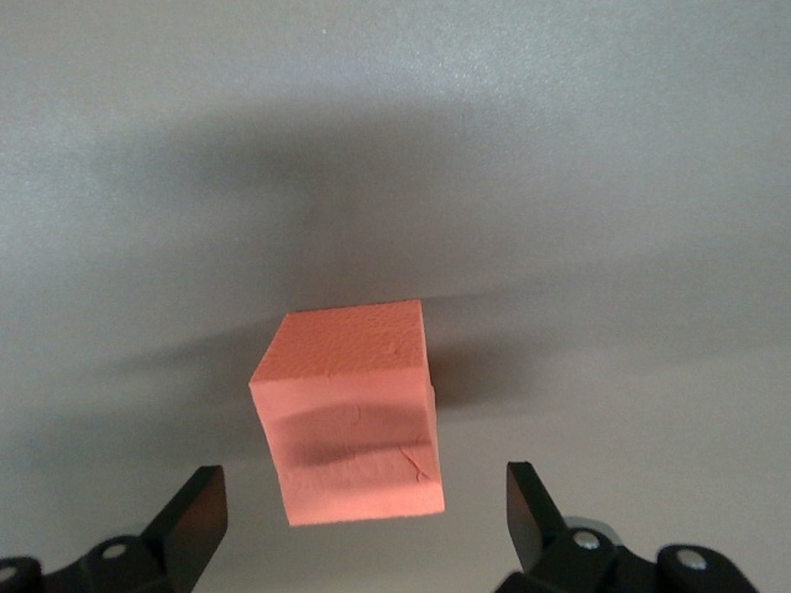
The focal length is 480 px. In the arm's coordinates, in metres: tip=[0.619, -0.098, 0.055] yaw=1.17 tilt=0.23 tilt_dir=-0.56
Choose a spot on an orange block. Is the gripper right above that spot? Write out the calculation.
Orange block: at (341, 389)
Going straight down, the gripper lands at: (369, 455)
Error right in the image ≈ -0.008 m
Error up in the image ≈ 0.027 m
Image right, in the arm's axes = (cos(yaw), sin(yaw)) = (cos(1.17), sin(1.17)) = (0.390, 0.921)
Image up, in the arm's axes = (-sin(yaw), cos(yaw)) = (-0.921, 0.390)
Move = error right × image right + error up × image up = -0.008 × (0.390, 0.921) + 0.027 × (-0.921, 0.390) = (-0.028, 0.003) m
New position = tip + move = (0.619, -0.098) + (-0.028, 0.003) = (0.591, -0.095) m
Length of the move = √((-0.028)² + 0.003²) = 0.028 m
Lined up (within 0.02 m)? 0.028 ≥ 0.02, so no
